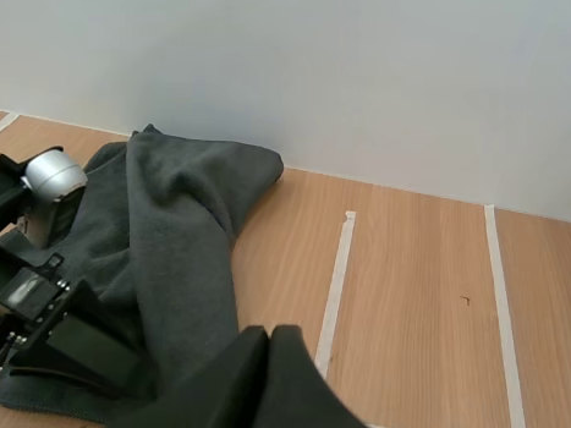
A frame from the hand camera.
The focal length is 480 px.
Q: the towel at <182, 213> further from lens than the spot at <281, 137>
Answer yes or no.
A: No
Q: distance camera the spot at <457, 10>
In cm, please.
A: 41.8
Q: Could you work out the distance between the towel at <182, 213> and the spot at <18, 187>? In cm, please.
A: 18.0
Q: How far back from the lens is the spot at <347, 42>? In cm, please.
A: 46.4
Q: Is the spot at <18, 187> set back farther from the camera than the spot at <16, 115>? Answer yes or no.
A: No
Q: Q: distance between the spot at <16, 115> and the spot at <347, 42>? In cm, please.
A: 44.0
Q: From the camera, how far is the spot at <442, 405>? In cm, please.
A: 37.4
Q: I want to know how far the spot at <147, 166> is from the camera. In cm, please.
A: 49.6
